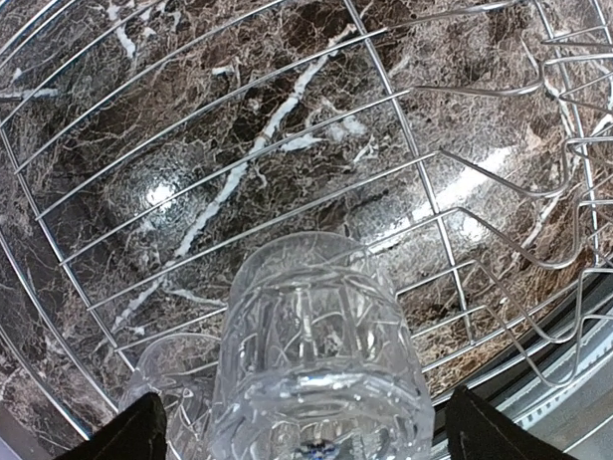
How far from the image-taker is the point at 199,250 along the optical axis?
18.3cm

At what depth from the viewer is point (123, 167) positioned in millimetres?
168

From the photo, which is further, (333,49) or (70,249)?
(70,249)

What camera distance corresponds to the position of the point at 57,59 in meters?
0.15

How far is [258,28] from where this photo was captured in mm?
153

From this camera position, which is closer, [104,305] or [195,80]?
[195,80]

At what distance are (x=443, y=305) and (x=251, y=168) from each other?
141 millimetres

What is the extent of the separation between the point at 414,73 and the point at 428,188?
0.06 metres

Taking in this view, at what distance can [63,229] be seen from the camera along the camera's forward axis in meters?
0.18

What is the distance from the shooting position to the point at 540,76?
16.3cm

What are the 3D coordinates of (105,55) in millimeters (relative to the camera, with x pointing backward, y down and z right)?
(-151, -98, -111)

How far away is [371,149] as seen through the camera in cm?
17.3

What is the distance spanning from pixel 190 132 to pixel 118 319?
127 mm

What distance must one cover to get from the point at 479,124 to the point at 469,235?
65 millimetres

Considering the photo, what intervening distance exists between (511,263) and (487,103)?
0.336 feet

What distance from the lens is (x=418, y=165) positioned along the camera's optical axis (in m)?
0.18

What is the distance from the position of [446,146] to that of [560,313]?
0.546 ft

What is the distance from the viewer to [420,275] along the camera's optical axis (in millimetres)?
193

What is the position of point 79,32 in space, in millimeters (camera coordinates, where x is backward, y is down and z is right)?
(-145, -116, -131)

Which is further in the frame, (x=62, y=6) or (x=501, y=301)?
(x=501, y=301)

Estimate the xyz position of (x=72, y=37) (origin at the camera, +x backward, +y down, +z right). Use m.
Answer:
(-0.145, -0.114, -0.137)
